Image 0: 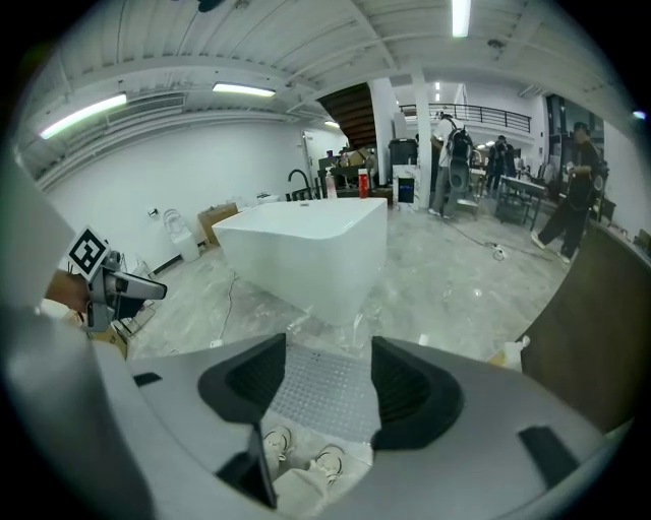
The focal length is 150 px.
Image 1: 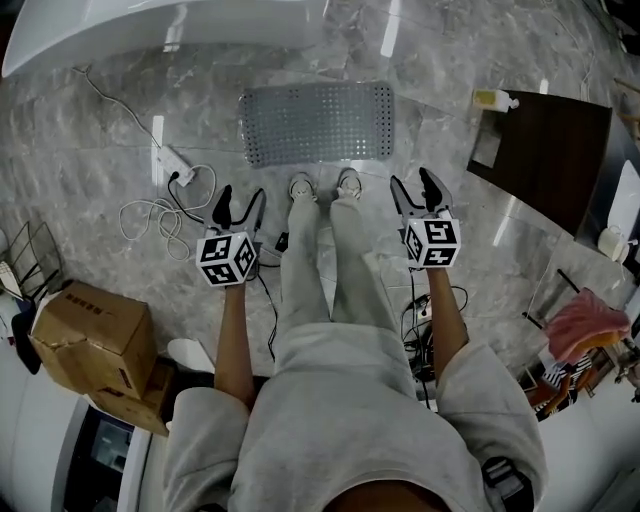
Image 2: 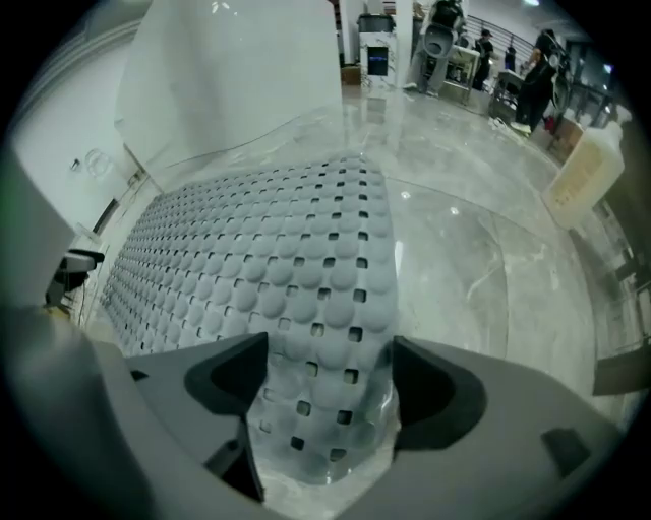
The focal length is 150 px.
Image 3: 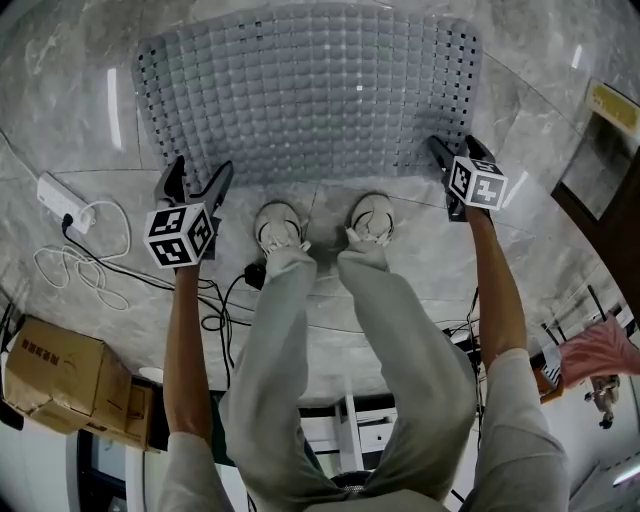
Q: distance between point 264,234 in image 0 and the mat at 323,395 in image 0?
Around 82.9 cm
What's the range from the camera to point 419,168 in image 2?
Around 19.6 cm
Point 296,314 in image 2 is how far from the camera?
Around 11.7 cm
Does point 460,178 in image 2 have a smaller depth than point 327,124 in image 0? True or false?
True
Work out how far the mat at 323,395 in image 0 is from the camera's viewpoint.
Around 55.6 cm
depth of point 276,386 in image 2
Around 9.2 cm
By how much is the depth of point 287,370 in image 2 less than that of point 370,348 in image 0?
62.0 cm
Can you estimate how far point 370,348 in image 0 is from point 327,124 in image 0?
Around 679.9 cm
